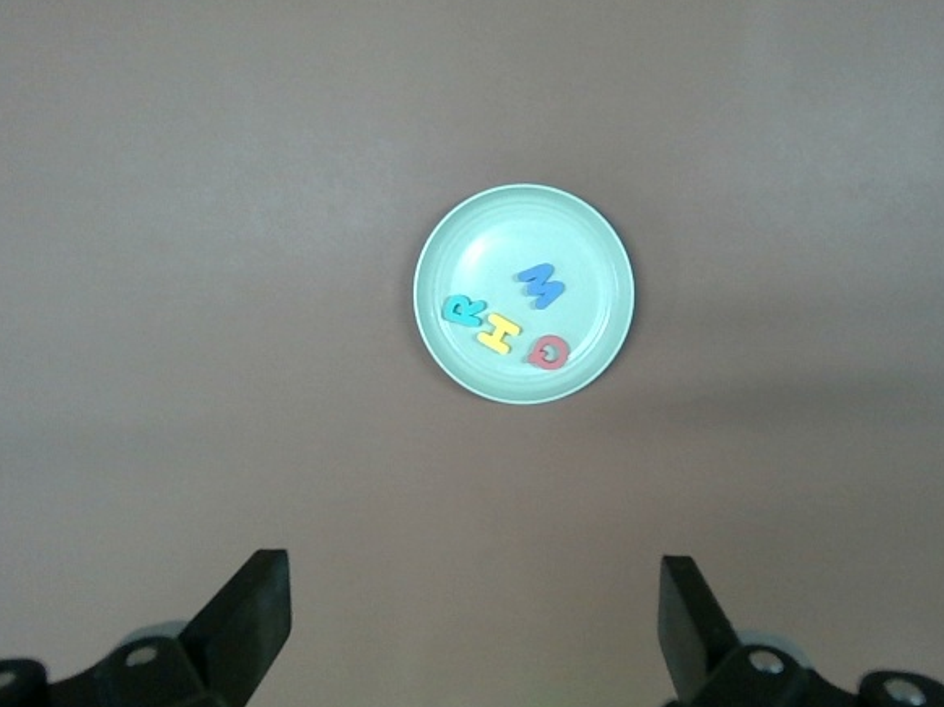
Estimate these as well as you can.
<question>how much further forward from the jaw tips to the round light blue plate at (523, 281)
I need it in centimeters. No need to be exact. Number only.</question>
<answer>43</answer>
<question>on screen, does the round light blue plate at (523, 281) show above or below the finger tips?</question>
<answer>Above</answer>
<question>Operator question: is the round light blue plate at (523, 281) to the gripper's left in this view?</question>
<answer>No</answer>
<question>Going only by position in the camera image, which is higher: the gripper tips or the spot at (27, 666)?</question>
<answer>The gripper tips</answer>
